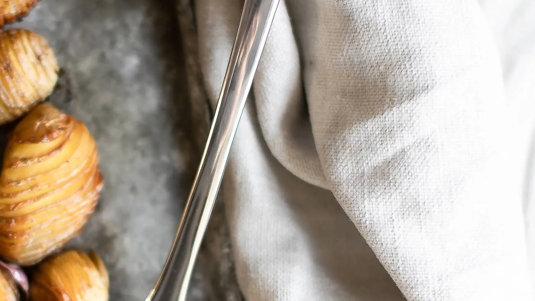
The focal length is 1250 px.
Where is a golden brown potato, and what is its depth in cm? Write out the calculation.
Pixel: (43, 186)
Opposite edges: (13, 261), (69, 114)
Size in the image = sqrt((69 - 13)**2 + (261 - 114)**2) = 157 px
Actual size ~ 5.2 cm
Distance from the camera = focal length * actual size / size in the image = 1250 * 5.2 / 157 = 41.4 cm
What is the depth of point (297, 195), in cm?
44.2
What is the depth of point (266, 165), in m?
0.437
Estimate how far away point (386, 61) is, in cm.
41.0
